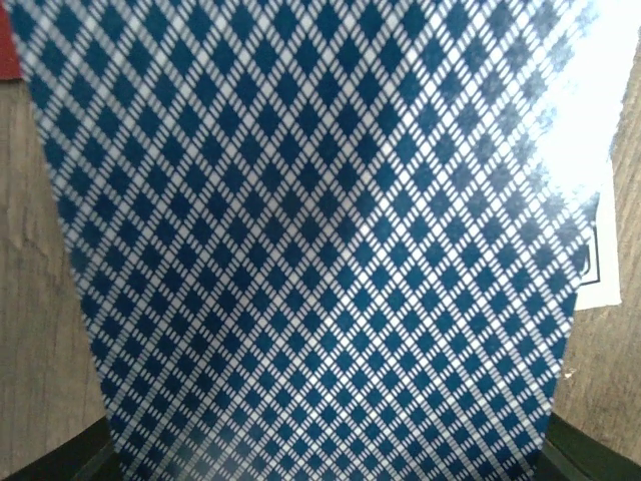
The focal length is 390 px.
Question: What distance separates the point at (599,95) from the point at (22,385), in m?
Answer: 0.131 m

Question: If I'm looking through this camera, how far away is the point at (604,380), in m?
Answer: 0.095 m

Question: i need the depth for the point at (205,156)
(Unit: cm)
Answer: 2.7 cm

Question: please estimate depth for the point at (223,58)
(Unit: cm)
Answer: 2.5 cm

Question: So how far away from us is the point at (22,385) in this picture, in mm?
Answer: 101 mm

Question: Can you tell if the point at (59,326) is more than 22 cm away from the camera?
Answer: No

